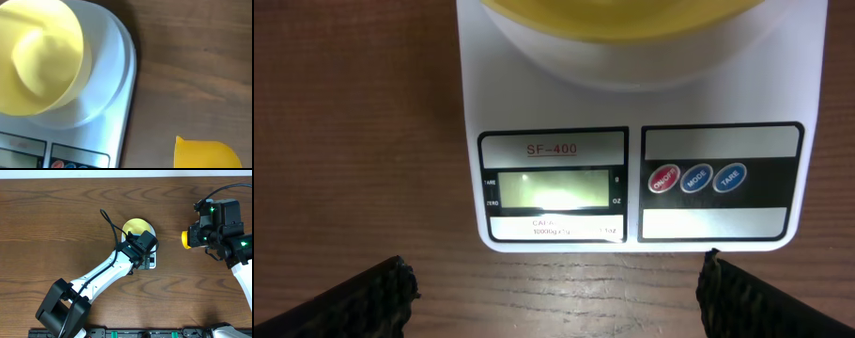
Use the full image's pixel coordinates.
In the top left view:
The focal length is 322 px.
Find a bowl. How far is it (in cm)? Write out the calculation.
Position in the image: (26, 54)
Edges: (6, 1), (48, 110)
Span in pixels = sqrt((48 - 6)**2 + (110 - 1)**2) = 117 px
Real span ~ 11.4 cm
Depth = focal length * real span / span in pixels = 322 * 11.4 / 117 = 31.4 cm
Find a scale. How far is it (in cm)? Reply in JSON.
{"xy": [112, 74], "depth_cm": 32.8}
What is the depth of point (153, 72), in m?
0.36
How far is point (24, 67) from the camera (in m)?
0.35
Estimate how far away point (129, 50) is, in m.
0.34
